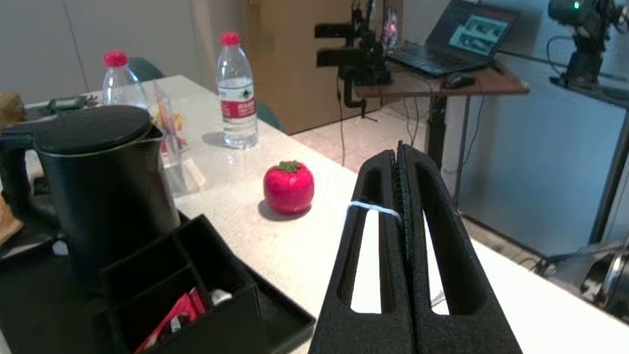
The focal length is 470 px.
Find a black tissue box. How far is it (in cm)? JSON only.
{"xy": [218, 346], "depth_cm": 41.6}
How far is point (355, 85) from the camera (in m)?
1.419
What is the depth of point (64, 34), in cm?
198.3
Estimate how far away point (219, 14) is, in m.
2.476
